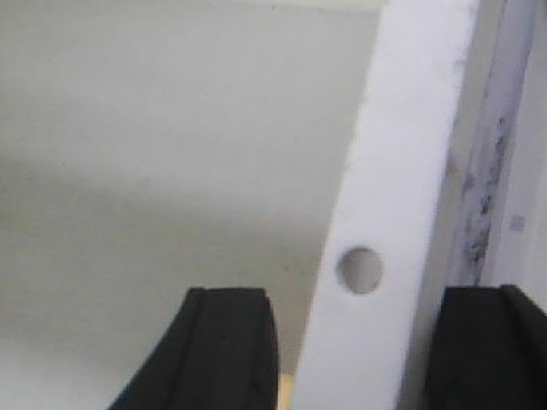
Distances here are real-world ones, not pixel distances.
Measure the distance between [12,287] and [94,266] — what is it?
50mm

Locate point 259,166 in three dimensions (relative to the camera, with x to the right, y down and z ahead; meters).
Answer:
(-0.007, -0.019, 0.355)

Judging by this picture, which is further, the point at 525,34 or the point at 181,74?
the point at 181,74

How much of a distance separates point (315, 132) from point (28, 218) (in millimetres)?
170

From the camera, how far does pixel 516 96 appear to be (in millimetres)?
160

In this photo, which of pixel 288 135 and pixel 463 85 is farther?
pixel 288 135

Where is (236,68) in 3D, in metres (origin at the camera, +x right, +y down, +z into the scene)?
(-0.019, -0.070, 0.371)

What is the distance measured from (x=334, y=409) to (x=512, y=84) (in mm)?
90

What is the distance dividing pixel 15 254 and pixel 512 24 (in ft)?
1.093

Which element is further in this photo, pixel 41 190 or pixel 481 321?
pixel 41 190

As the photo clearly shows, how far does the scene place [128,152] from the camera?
392 mm

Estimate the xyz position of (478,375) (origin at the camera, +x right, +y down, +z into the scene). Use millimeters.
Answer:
(25, 21, 89)

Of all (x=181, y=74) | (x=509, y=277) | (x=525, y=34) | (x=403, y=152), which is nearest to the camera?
(x=403, y=152)

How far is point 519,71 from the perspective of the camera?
15.5 cm

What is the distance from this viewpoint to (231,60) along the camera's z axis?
37.3 cm

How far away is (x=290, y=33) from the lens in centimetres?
36.1

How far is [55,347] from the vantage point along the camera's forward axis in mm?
386

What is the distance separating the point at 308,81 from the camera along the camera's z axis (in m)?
0.354

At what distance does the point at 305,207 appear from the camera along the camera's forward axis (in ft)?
1.122

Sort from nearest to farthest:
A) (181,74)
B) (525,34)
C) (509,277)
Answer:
1. (525,34)
2. (509,277)
3. (181,74)

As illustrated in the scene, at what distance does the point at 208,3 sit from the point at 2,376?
0.718ft

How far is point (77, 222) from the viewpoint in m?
0.398
